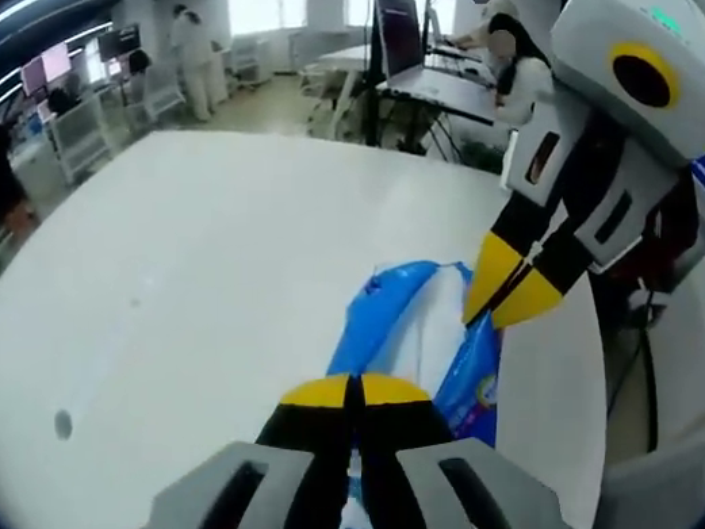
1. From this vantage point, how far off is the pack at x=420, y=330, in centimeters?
Approximately 13.7 cm.
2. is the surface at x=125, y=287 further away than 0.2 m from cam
Yep
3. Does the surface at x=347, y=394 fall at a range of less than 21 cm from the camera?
Yep
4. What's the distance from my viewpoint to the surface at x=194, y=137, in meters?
That's 0.629 m.
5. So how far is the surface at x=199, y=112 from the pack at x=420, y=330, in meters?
It's about 3.528 m.
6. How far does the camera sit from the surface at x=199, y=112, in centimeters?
The depth is 261.1 cm.
